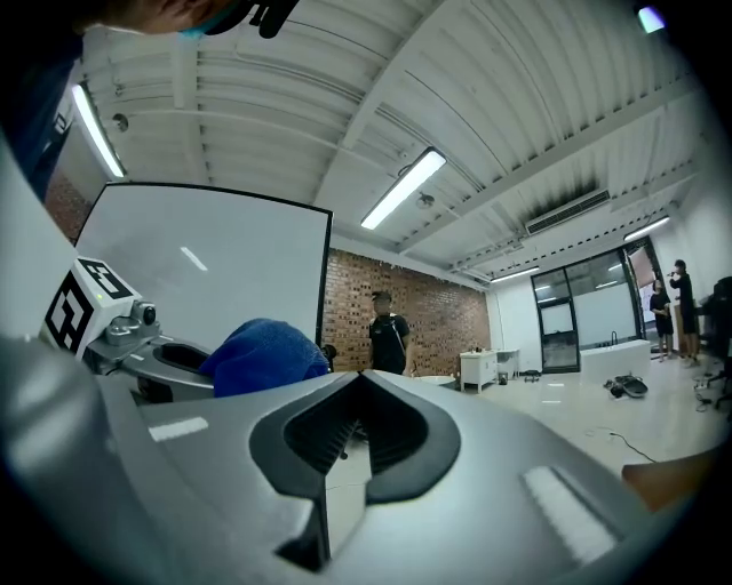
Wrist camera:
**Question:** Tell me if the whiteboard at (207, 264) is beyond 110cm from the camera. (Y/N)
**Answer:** N

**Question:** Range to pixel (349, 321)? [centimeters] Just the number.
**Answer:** 242

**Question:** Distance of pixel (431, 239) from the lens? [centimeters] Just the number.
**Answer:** 288

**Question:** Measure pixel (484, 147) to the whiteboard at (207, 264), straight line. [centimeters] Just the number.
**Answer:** 250

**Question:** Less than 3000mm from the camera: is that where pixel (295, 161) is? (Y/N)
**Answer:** Y

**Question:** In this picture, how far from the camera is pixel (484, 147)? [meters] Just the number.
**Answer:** 1.30

